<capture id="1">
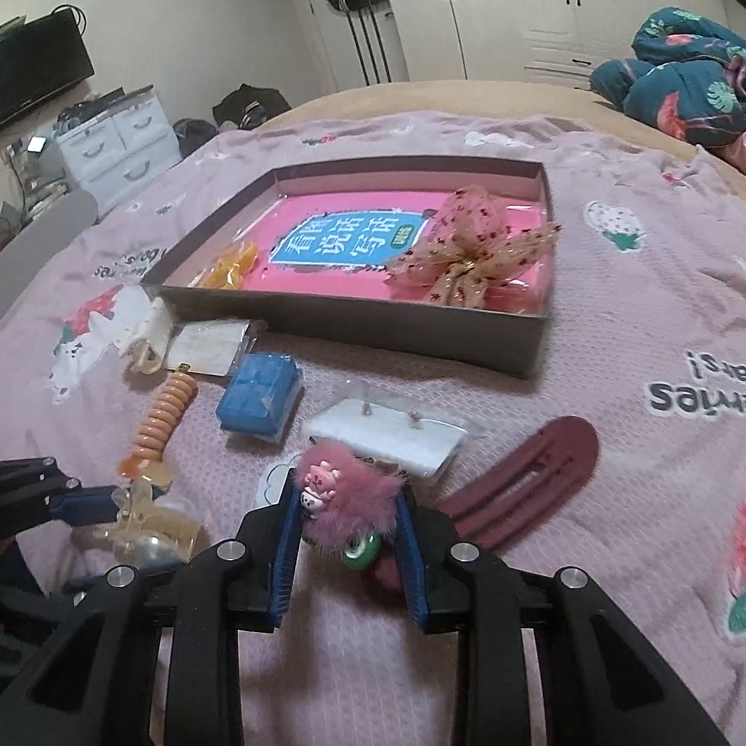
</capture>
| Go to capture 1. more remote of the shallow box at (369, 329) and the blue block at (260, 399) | The shallow box |
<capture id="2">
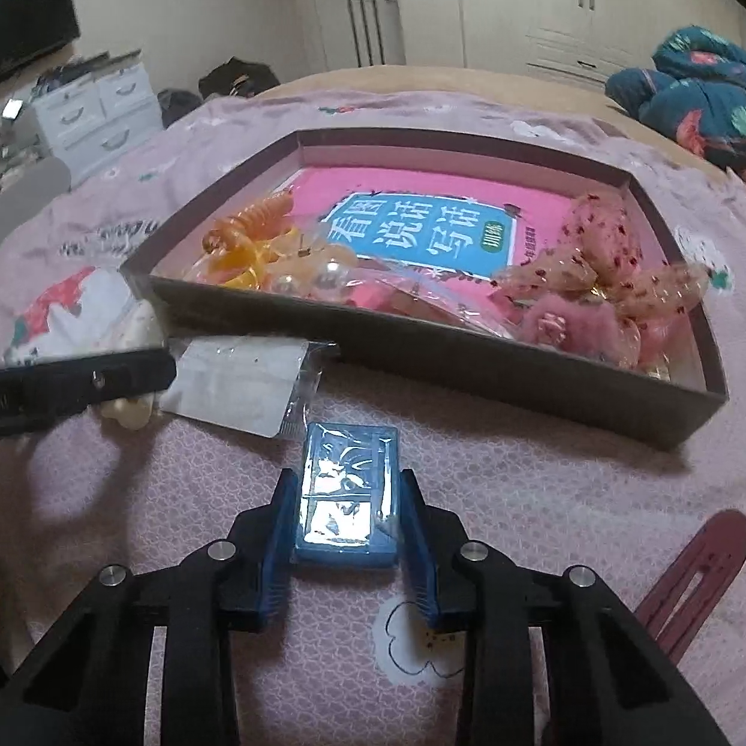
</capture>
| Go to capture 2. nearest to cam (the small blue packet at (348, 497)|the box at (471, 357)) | The small blue packet |
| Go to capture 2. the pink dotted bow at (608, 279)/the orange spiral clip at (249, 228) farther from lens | The orange spiral clip |
